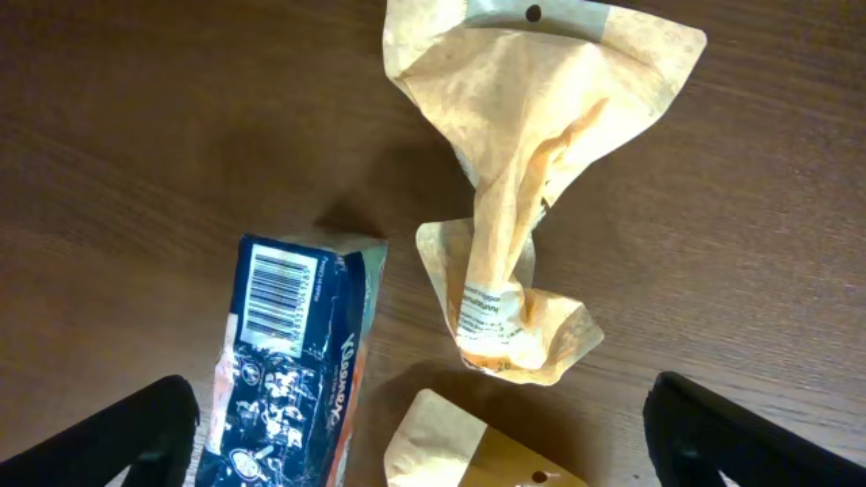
how far is the hand from the crumpled tan paper packet at [521, 203] at the finger tips
Use millimeters. The straight-line distance between the gripper tips and the crumpled tan paper packet at [521, 203] is 117 mm.
Left or right: where is the blue packet at [291, 357] relative to the jaws? To bring the tool in line with the blue packet at [291, 357], nudge it left.
Teleop check — nudging the hand 30 mm forward, would it still be short of the blue packet at [291, 357]? True or false? true
